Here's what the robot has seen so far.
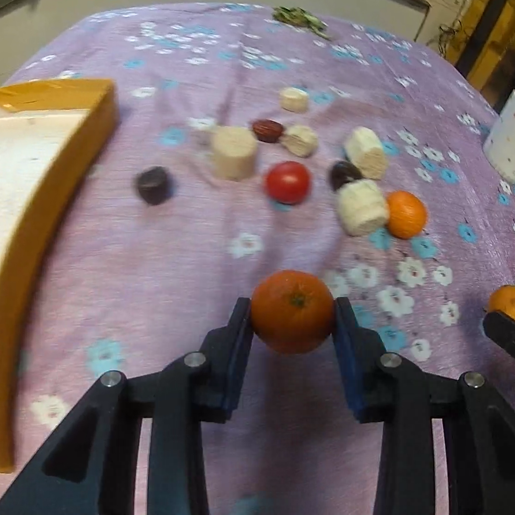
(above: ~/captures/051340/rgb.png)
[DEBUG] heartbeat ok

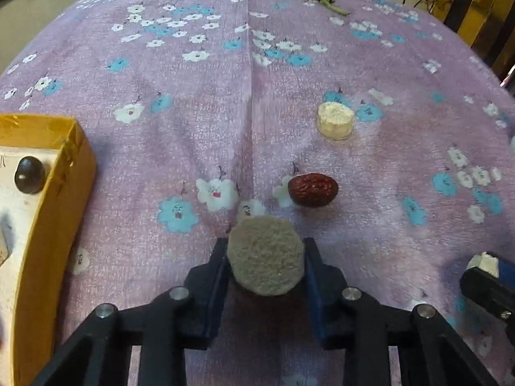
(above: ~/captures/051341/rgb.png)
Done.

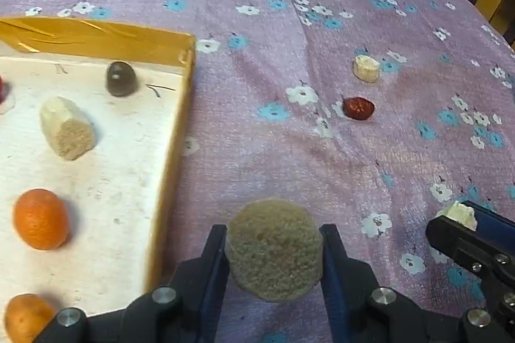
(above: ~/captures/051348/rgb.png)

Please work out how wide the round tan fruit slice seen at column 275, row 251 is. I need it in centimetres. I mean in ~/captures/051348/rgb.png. 3.1 centimeters
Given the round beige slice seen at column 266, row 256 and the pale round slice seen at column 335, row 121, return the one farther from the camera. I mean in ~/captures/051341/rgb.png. the pale round slice
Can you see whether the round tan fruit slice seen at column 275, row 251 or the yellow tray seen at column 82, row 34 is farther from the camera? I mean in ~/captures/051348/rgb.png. the yellow tray
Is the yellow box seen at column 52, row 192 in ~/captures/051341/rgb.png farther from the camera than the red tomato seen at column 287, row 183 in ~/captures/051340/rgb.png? no
